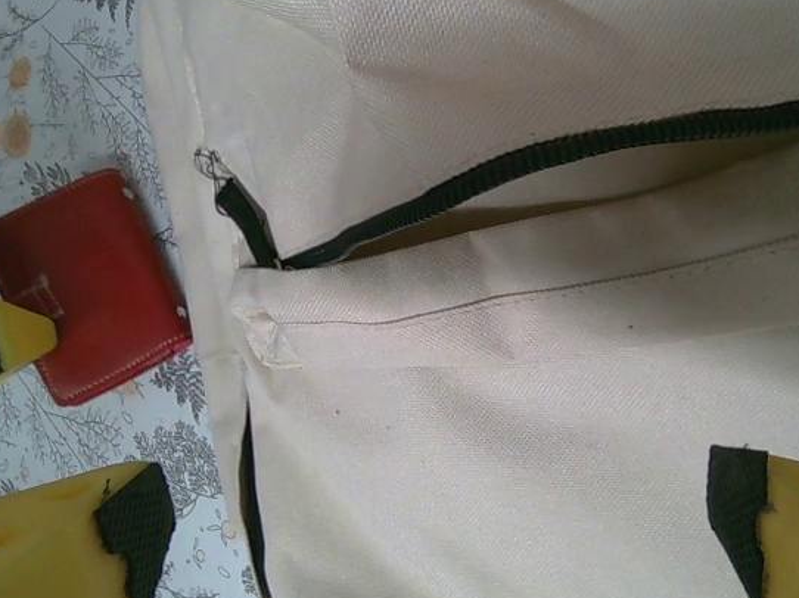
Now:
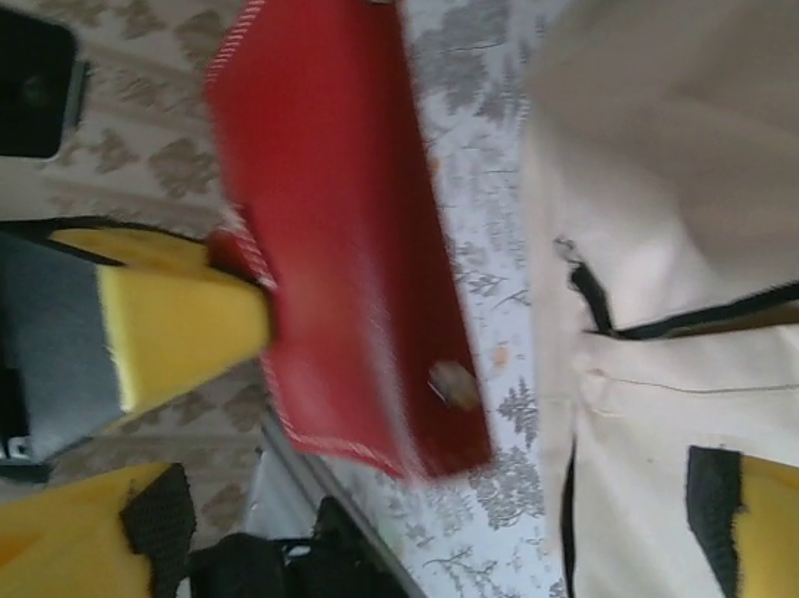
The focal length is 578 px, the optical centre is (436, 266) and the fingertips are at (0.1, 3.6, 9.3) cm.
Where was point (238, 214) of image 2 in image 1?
out of view
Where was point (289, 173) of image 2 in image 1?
out of view
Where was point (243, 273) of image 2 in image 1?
out of view
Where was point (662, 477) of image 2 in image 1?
[352, 428]
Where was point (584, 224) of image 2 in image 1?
[227, 124]
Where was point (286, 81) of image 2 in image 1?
out of view
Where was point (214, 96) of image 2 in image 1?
out of view
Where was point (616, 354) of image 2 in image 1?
[285, 290]
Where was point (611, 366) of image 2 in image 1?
[279, 306]
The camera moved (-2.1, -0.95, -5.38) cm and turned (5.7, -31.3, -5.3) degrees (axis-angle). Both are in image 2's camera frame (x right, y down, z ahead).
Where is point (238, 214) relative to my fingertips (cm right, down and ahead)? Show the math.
Same point in image 1: out of view, so can't triangulate
Estimated depth ≈ 14.6 cm
Right of the camera = (x − centre x) × depth / focal length = (238 − 436) × 14.6 / 578 = -5.0 cm
Down from the camera = (y − centre y) × depth / focal length = (214 − 266) × 14.6 / 578 = -1.3 cm
From the fingertips = (right, down, depth) − fingertips = (-5.0, -1.3, 14.6) − (0.1, 3.6, 9.3) = (-5.1, -4.9, 5.3) cm
Between the fingers? no
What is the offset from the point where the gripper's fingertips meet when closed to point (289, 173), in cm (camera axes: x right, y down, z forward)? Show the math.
Same point in image 1: out of view, so can't triangulate
Estimated depth ≈ 12.1 cm
Right of the camera = (x − centre x) × depth / focal length = (289 − 436) × 12.1 / 578 = -3.1 cm
Down from the camera = (y − centre y) × depth / focal length = (173 − 266) × 12.1 / 578 = -1.9 cm
From the fingertips = (right, down, depth) − fingertips = (-3.1, -1.9, 12.1) − (0.1, 3.6, 9.3) = (-3.2, -5.5, 2.8) cm
Between the fingers? no
